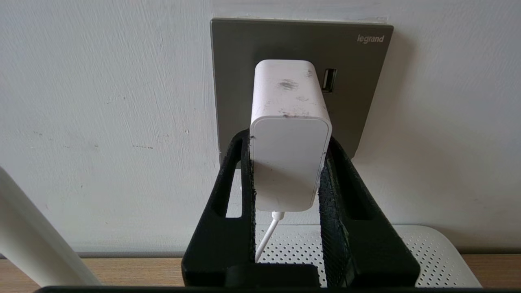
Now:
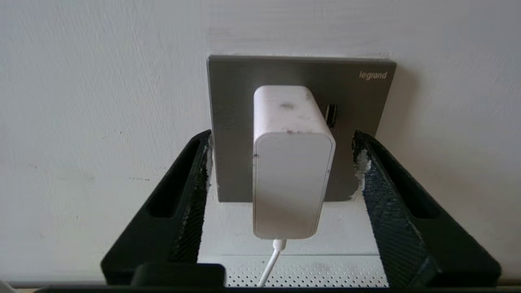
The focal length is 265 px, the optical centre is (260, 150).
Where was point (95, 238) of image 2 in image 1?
[99, 208]
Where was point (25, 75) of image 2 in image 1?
[30, 38]
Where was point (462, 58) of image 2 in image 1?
[457, 23]
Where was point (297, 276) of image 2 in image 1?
[296, 243]
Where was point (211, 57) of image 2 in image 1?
[214, 20]
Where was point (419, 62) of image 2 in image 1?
[415, 27]
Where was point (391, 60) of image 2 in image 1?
[388, 24]
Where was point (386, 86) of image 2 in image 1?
[382, 52]
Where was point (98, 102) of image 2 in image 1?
[103, 67]
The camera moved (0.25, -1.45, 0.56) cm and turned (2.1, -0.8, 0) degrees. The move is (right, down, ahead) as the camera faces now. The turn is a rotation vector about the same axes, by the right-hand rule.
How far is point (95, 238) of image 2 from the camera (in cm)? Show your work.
Match in image 1: (99, 208)
Lens distortion: small
With the camera's turn undone = (99, 208) rotated by (-2.1, 0.8, 0) degrees = (103, 218)
Parallax in y = 218 - 238 = -20 px
Pixels from centre = 218 - 150 = 68 px
Depth = (focal length * move down - pixels from centre * move ahead) / parallax = (265 * (-1.45) - 68 * 0.56) / (-20) = (-384.25 - 38.08) / (-20) = -422.33 / (-20) = 21.1 cm
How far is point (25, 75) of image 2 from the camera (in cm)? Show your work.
Match in image 1: (30, 38)
Lens distortion: small
With the camera's turn undone = (30, 38) rotated by (-2.1, 0.8, 0) degrees = (40, 51)
Parallax in y = 51 - 75 = -24 px
Pixels from centre = 51 - 150 = -99 px
Depth = (focal length * move down - pixels from centre * move ahead) / parallax = (265 * (-1.45) - (-99) * 0.56) / (-24) = (-384.25 - (-55.44)) / (-24) = -328.81 / (-24) = 13.7 cm
